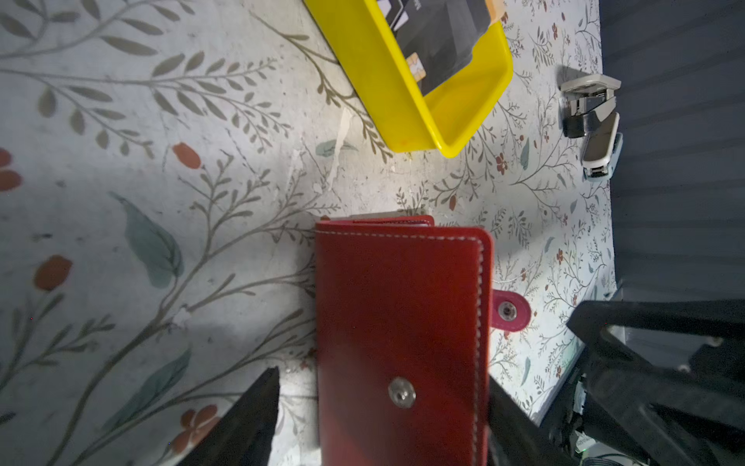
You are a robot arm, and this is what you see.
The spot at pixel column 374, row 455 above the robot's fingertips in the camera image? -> No.
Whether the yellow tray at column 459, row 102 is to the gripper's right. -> Yes.
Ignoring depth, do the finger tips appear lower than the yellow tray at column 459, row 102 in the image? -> Yes.
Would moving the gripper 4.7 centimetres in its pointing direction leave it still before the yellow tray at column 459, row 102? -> Yes.
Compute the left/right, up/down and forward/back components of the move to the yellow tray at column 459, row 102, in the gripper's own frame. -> Right: 5.2 centimetres, up: 8.3 centimetres and forward: 10.9 centimetres.
